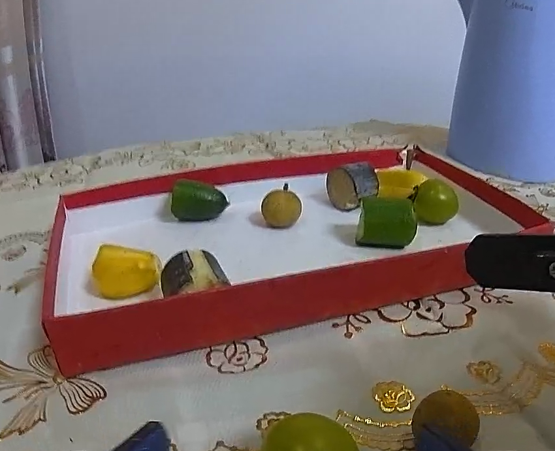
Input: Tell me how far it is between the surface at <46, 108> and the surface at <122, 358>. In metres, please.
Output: 1.173 metres.
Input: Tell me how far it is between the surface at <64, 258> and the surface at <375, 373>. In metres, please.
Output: 0.224 metres.
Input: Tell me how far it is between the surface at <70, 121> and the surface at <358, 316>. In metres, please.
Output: 1.200 metres.
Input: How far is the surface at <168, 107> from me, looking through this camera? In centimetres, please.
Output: 121.2 centimetres.
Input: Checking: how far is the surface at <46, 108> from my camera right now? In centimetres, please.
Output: 118.5 centimetres.
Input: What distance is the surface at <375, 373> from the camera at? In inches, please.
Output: 8.6 inches.
